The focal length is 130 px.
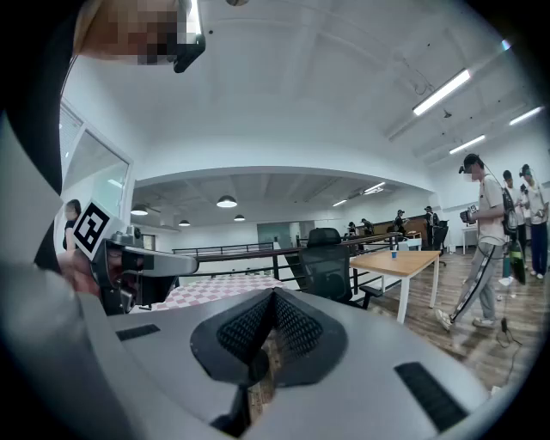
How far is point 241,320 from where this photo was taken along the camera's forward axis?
6.7 cm

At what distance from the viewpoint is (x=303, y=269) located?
3.247ft

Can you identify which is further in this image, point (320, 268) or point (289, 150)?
point (289, 150)

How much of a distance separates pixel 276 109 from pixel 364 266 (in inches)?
84.11

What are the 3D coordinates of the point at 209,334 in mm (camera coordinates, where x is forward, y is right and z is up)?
(45, -32, -53)

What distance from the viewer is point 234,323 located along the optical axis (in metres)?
0.061

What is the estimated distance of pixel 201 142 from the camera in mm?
1263

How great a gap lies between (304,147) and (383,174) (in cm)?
152.1

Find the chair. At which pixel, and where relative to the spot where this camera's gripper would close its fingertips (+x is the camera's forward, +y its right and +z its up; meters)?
[326, 258], offset (0.894, 0.426, -0.238)

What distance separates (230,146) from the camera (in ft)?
4.334

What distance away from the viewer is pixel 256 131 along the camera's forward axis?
1.371 m

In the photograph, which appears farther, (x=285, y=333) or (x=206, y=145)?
(x=206, y=145)

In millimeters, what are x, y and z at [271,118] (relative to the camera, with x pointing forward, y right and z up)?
(1390, -56, 1360)

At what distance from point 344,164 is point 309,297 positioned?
1.959 m

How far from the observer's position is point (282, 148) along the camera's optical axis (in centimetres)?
142.8

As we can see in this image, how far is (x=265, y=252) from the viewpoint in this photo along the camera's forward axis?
141.9cm

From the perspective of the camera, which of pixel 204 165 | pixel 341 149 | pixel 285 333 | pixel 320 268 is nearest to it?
pixel 285 333

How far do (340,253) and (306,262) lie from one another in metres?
0.306
